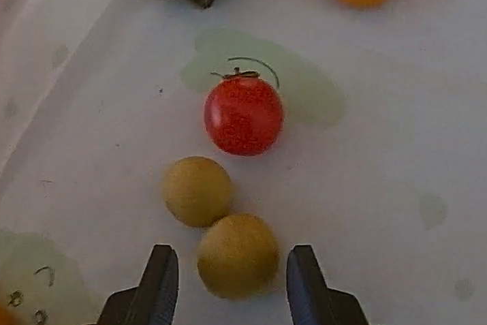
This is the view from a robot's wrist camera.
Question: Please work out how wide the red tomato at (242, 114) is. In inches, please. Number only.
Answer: 1.1

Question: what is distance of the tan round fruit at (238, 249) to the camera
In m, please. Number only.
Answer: 0.124

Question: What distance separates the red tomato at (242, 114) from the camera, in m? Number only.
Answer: 0.140

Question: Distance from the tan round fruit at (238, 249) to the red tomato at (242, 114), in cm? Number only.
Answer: 4.5

